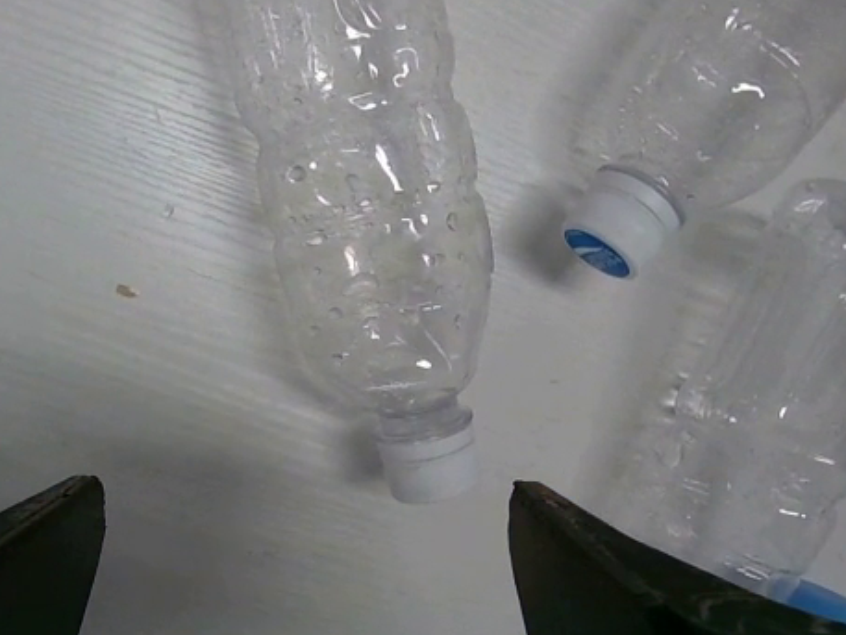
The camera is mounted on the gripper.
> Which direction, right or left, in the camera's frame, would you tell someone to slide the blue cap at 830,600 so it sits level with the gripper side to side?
left
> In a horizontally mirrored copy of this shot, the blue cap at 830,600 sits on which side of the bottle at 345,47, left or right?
left
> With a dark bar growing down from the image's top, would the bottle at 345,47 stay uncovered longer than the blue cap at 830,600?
no
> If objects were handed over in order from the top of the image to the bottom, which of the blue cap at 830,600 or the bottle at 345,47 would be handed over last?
the blue cap
